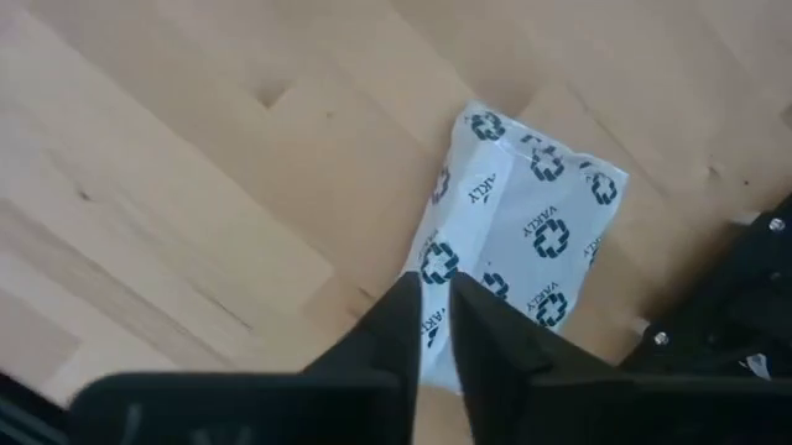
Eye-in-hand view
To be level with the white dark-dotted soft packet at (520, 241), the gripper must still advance 110 millimeters.
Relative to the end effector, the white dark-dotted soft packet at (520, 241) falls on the right.
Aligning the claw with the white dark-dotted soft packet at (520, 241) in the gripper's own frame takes 58 millimeters right and 32 millimeters down.
